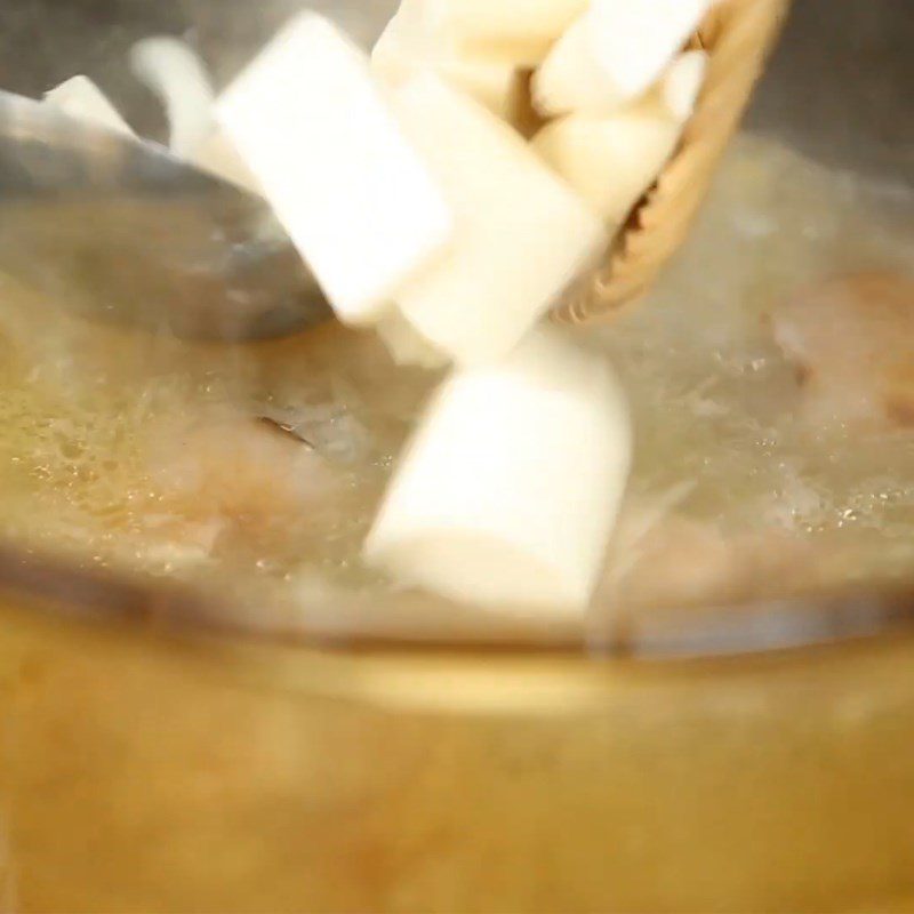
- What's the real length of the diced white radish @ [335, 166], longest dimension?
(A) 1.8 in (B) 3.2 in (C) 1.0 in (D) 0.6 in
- A
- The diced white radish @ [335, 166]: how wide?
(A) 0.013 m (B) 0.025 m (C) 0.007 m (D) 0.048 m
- B
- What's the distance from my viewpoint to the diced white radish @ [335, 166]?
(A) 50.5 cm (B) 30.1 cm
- B
